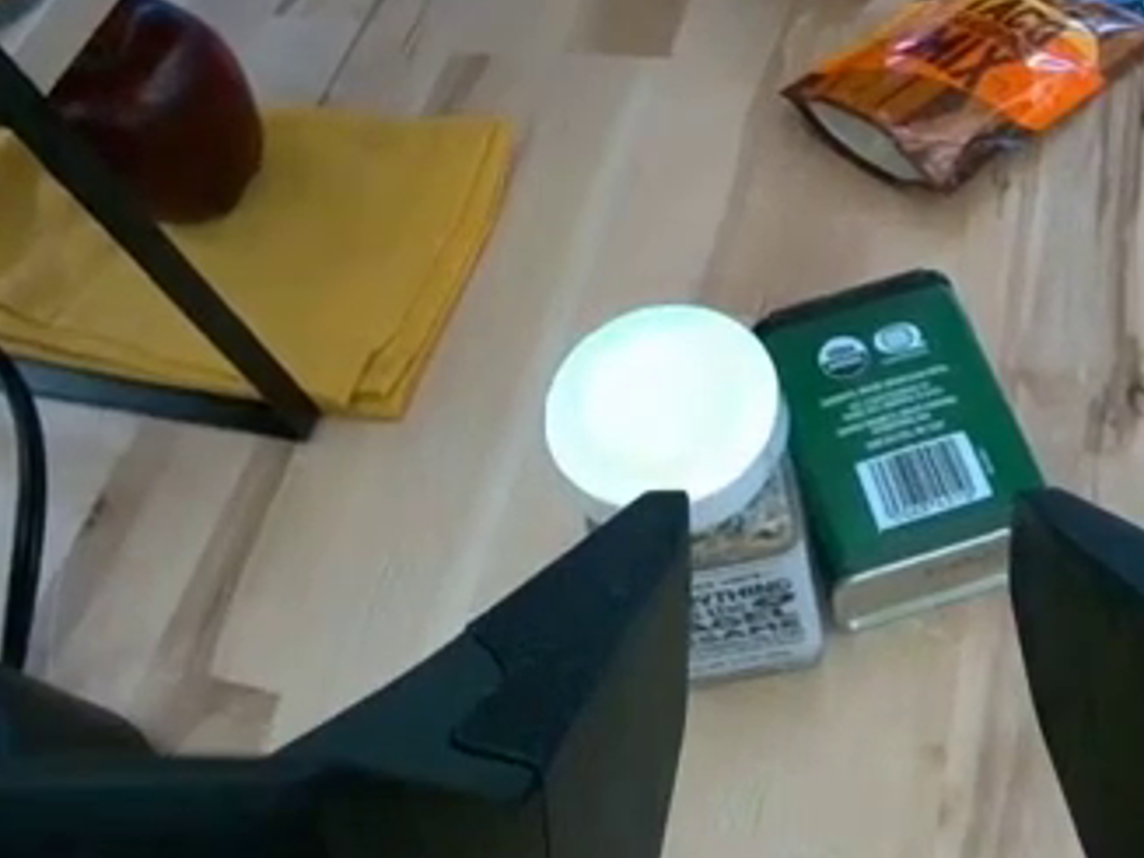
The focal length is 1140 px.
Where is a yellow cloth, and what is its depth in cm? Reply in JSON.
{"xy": [348, 243], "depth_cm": 38.4}
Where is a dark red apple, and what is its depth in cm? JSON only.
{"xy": [162, 96], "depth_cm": 35.5}
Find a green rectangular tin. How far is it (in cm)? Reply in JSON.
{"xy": [897, 446], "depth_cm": 28.6}
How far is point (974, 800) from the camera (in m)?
0.269
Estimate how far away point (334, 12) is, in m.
0.463
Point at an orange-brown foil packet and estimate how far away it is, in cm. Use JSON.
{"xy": [981, 50], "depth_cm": 38.0}
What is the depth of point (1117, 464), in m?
0.310
